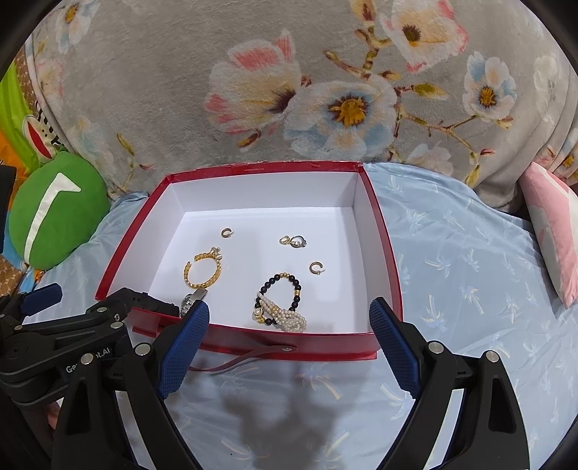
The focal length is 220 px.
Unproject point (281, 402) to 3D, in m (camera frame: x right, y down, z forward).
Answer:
(-0.010, 0.166, 0.190)

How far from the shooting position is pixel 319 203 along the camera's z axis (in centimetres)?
36.7

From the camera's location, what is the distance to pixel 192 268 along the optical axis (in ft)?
1.027

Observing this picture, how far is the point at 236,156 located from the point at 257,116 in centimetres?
10.5

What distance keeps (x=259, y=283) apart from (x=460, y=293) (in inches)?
11.80

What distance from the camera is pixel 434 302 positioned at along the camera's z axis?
259mm

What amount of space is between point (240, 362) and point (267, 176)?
26.3 centimetres

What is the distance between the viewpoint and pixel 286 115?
357 millimetres

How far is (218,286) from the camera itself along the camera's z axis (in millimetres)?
292

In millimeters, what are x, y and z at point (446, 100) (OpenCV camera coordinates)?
(294, -268, 279)

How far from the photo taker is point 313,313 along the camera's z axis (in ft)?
0.849

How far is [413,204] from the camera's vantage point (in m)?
0.361

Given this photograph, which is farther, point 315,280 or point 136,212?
point 136,212

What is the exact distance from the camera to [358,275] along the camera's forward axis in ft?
0.942

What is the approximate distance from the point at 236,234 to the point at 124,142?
13.90 inches

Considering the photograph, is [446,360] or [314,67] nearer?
[446,360]

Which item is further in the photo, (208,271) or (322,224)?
(322,224)

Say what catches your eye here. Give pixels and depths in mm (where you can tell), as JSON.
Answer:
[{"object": "red box", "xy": [383, 260], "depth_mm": 219}, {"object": "pink pillow", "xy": [553, 231]}, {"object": "pale blue sheet", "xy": [462, 275], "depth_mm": 284}, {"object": "flowered blanket", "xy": [325, 90], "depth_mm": 312}]
